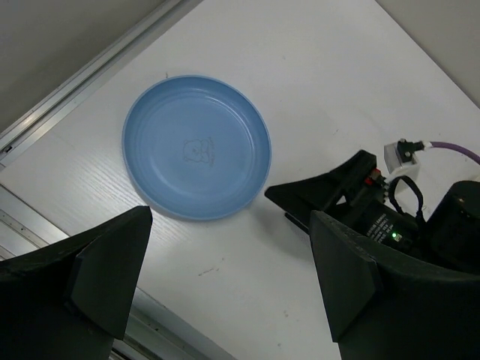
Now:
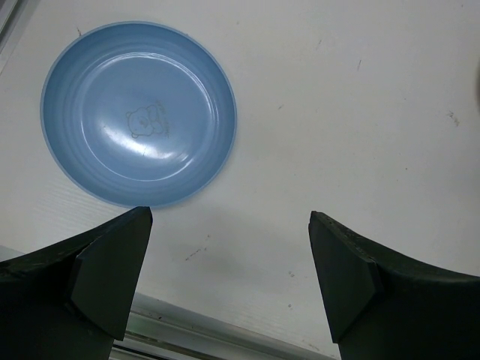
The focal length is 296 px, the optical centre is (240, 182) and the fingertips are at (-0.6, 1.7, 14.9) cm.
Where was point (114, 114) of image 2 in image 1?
[175, 139]
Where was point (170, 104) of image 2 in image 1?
[220, 142]
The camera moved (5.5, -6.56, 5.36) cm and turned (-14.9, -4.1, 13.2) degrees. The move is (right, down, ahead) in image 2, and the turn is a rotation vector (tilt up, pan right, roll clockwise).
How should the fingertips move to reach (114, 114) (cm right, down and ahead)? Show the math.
Same point in image 1: (175, 139)
Lens distortion: small
Corrected for the turn = (175, 139) rotated by (14.9, 4.1, -13.2) degrees = (176, 72)
Shift in x = 176 - 114 = 62 px
Pixels from centre = 176 - 240 = -64 px
Depth = (focal length * move right - pixels from centre * move ahead) / shift = (296 * 5.5 - (-64) * 5.36) / 62 = (1628 - (-343.04)) / 62 = 1971.04 / 62 = 31.8 cm
Right of the camera = (x - centre x) * depth / focal length = (114 - 240) * 31.8 / 296 = -13.5 cm
Down from the camera = (y - centre y) * depth / focal length = (114 - 182) * 31.8 / 296 = -7.3 cm
From the fingertips = (right, down, depth) - fingertips = (-13.5, -7.3, 31.8) - (-0.6, 1.7, 14.9) = (-12.9, -9.0, 16.9) cm
If I closed now, would that point be between the fingertips? no
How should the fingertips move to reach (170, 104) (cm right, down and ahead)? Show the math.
Same point in image 1: (220, 142)
Lens distortion: small
Corrected for the turn = (220, 142) rotated by (14.9, 4.1, -13.2) degrees = (222, 64)
Shift in x = 222 - 170 = 52 px
Pixels from centre = 222 - 240 = -18 px
Depth = (focal length * move right - pixels from centre * move ahead) / shift = (296 * 5.5 - (-18) * 5.36) / 52 = (1628 - (-96.48)) / 52 = 1724.48 / 52 = 33.2 cm
Right of the camera = (x - centre x) * depth / focal length = (170 - 240) * 33.2 / 296 = -7.9 cm
Down from the camera = (y - centre y) * depth / focal length = (104 - 182) * 33.2 / 296 = -8.7 cm
From the fingertips = (right, down, depth) - fingertips = (-7.9, -8.7, 33.2) - (-0.6, 1.7, 14.9) = (-7.3, -10.4, 18.3) cm
If I closed now, would that point be between the fingertips? no
